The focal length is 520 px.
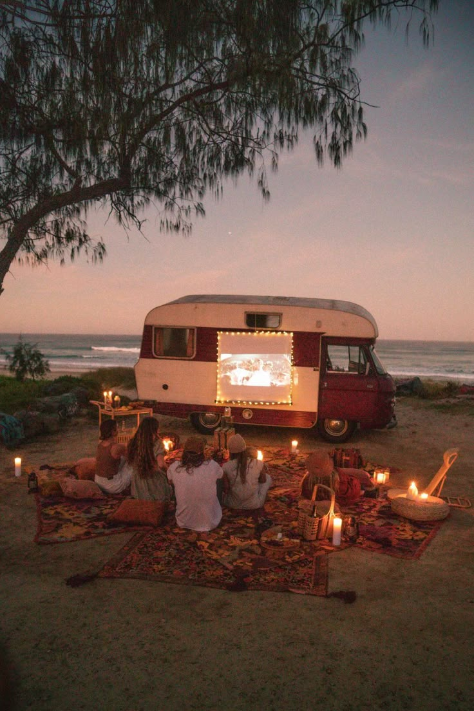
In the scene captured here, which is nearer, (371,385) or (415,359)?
(371,385)

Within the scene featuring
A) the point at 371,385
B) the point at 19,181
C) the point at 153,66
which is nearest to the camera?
the point at 153,66

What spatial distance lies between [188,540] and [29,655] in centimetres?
221

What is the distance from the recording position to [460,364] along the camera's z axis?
157ft

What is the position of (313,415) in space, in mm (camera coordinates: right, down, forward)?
(1597, 1247, 10781)

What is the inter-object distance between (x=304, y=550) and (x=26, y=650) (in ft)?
9.24

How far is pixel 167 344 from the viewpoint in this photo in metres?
11.4

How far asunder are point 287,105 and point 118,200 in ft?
10.8

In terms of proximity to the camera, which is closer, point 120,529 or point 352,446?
point 120,529

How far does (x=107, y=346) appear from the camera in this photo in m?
73.2

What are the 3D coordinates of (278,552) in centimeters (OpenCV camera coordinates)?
(43, 204, 533)

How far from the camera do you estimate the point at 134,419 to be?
13.5 meters

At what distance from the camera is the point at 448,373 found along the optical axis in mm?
39438

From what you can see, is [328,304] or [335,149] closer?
[335,149]

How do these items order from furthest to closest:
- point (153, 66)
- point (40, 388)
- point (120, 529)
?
point (40, 388), point (153, 66), point (120, 529)

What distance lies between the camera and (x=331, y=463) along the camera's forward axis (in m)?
6.65

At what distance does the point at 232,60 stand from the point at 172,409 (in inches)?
271

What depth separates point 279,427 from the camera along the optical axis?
12.7 meters

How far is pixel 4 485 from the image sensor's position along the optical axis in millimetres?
7582

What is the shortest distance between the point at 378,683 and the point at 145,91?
7.76m

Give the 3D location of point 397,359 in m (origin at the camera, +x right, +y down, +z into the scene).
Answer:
(16.53, 0.43, 53.22)

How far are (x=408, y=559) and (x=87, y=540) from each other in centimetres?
339

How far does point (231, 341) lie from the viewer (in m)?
11.2
